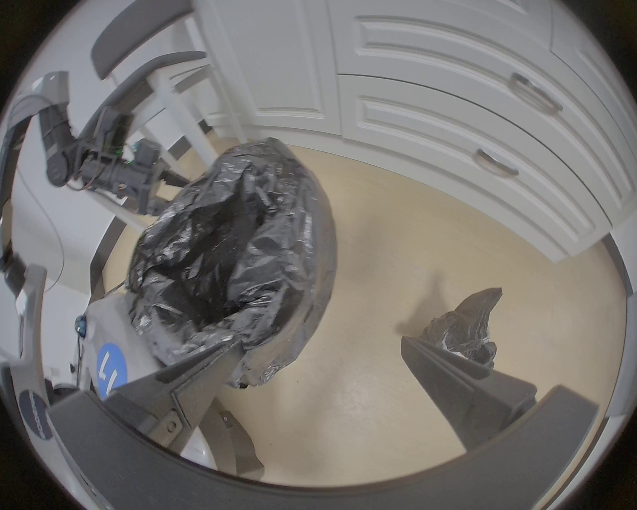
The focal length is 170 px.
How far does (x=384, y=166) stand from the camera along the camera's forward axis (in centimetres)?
46.3

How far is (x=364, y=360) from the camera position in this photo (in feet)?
0.974

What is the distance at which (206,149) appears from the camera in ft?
0.936

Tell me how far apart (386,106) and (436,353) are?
0.460 m

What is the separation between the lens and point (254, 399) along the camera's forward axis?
0.941 ft

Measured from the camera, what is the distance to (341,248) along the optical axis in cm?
39.8

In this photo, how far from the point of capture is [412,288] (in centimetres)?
33.6

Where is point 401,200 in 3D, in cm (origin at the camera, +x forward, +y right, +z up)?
(42.4, 22.4, 14.7)

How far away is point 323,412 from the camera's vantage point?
26.4 cm

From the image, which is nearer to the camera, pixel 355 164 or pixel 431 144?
pixel 431 144

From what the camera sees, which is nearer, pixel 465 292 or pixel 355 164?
pixel 465 292

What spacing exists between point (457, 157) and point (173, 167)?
1.015m

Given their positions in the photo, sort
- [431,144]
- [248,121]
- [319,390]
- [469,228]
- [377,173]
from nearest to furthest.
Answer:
[319,390] → [431,144] → [469,228] → [377,173] → [248,121]

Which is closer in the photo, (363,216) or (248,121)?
(363,216)

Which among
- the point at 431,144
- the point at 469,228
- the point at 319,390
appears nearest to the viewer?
the point at 319,390

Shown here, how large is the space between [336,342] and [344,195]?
366mm

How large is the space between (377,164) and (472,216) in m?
0.316

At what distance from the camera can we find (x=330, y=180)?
490mm

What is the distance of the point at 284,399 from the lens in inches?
11.11

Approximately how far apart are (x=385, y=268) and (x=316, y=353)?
0.754 feet

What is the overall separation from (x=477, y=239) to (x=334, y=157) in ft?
1.620

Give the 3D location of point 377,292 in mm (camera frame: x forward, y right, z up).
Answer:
(347, 124, -77)

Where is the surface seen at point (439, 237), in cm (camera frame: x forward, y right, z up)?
(36.8, 29.5, 4.3)
